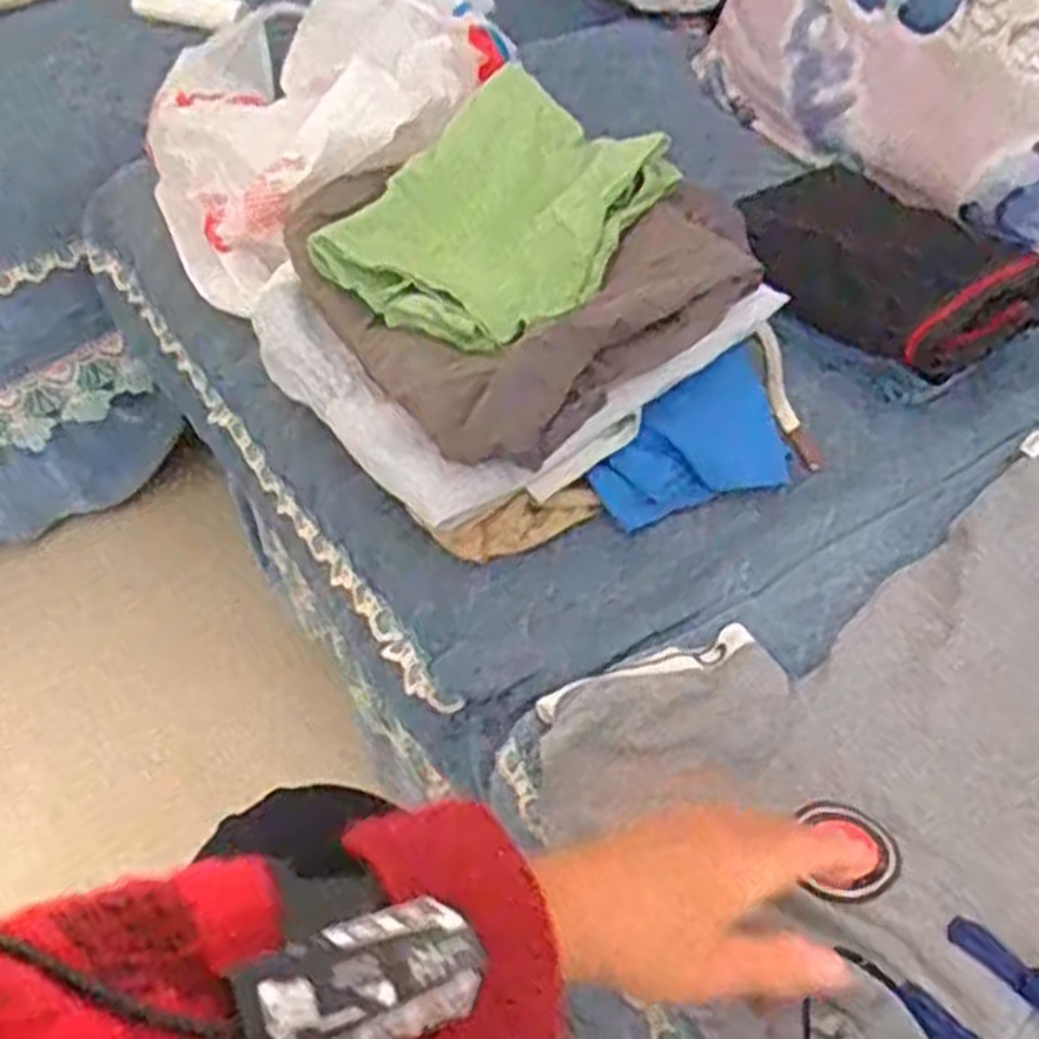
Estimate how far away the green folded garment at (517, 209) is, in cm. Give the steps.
Endpoints: (429, 337), (664, 133)
Actual span: about 20.6 cm
Span in pixels = sqrt((664 - 429)^2 + (337 - 133)^2) = 311 px
Focal length: about 1070 px
Depth = focal length * actual span / span in pixels = 1070 * 20.6 / 311 = 70.9 cm
